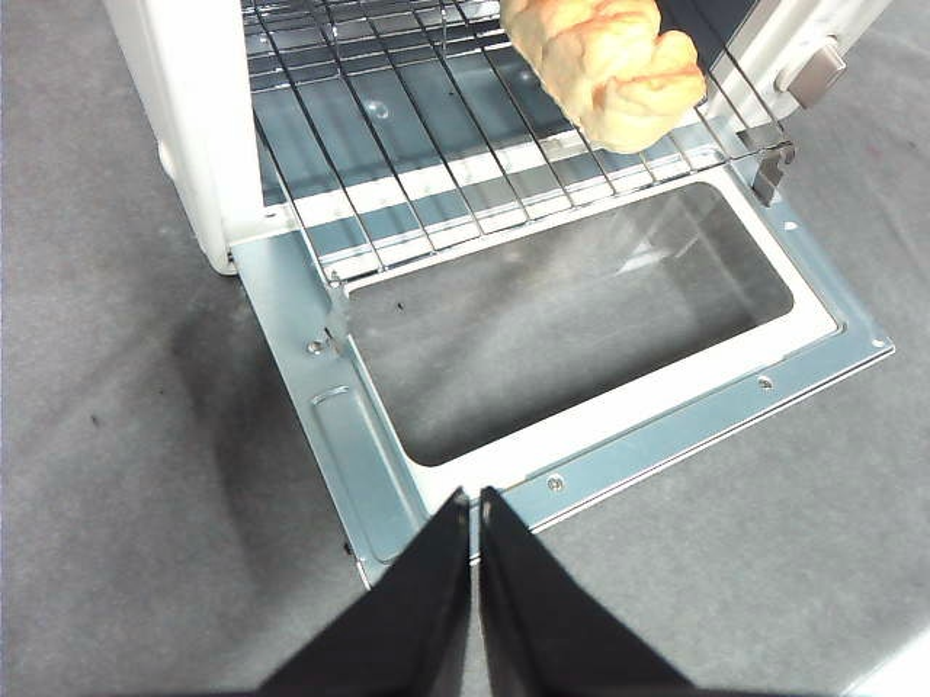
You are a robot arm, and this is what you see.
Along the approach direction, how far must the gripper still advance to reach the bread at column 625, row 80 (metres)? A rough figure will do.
It's 0.21m.
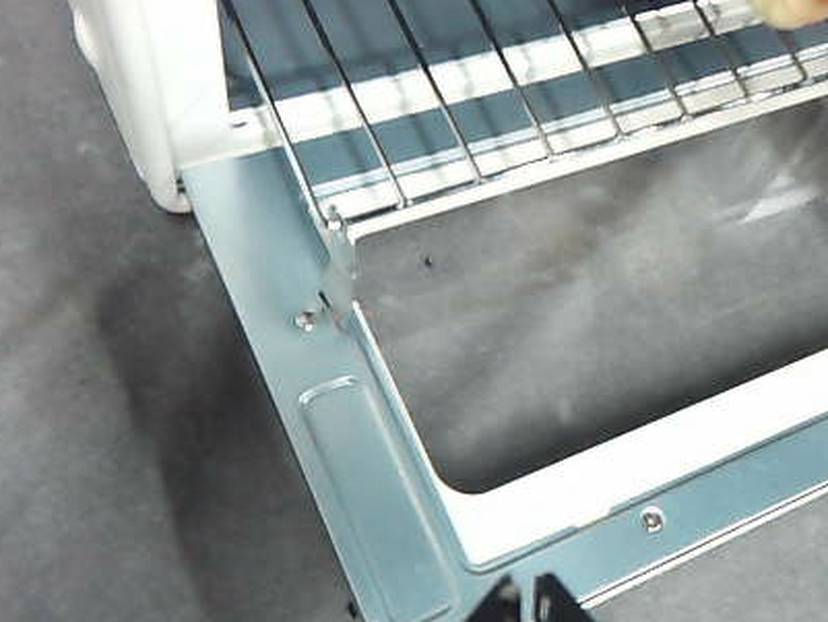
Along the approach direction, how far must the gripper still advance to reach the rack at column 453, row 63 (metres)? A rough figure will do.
It's 0.21m.
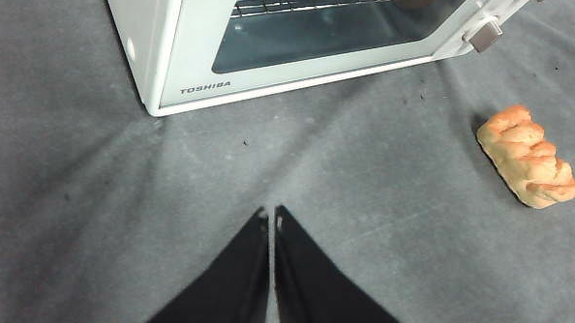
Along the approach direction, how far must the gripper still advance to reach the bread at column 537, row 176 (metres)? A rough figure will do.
It's 0.27m.
